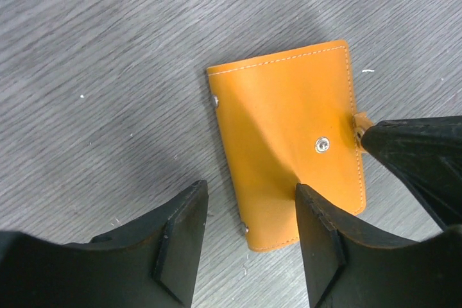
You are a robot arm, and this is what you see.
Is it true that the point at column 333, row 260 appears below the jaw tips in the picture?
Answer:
Yes.
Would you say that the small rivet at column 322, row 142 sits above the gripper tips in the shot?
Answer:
Yes.
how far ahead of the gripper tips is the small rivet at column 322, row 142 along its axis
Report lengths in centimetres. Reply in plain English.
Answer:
Looking down the gripper's axis, the fingertips are behind the small rivet at column 322, row 142 by 2.1 centimetres.
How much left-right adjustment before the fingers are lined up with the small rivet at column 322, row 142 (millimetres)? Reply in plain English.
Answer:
To be in line with the small rivet at column 322, row 142, the fingertips should slide 40 millimetres to the right.
